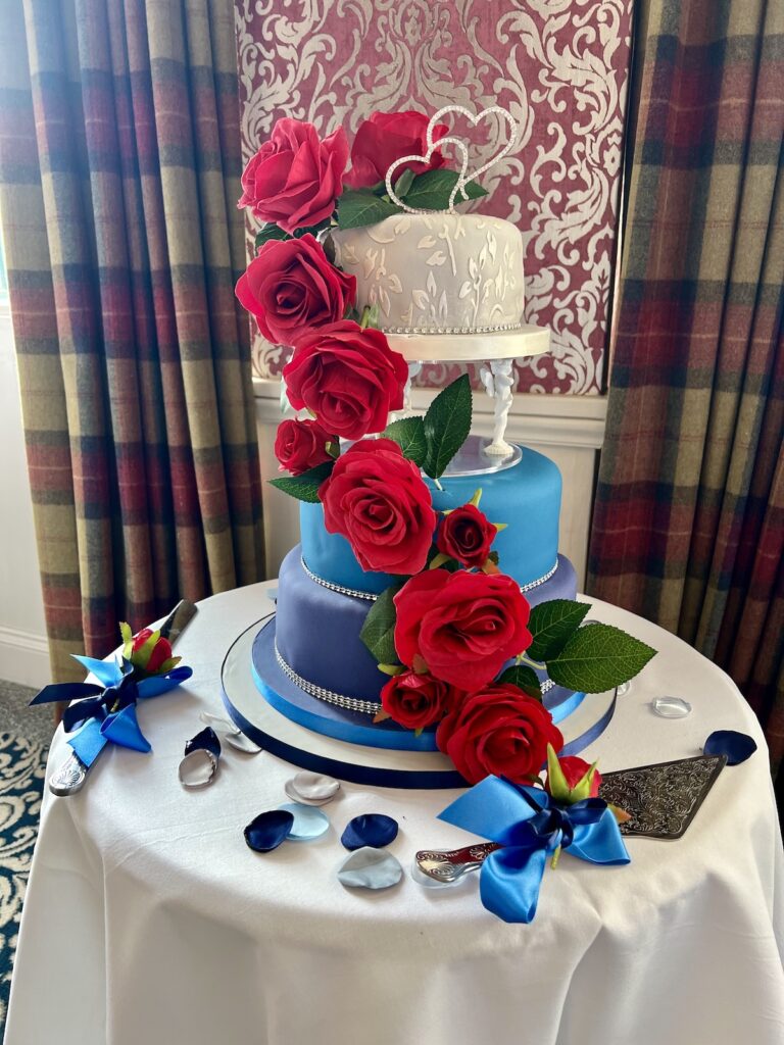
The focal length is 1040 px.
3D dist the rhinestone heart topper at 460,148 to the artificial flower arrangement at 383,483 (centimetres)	31.7
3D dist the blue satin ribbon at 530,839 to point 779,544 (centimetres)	57.7
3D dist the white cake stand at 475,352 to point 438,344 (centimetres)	3.1
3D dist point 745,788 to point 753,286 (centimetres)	54.8
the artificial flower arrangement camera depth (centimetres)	73.7
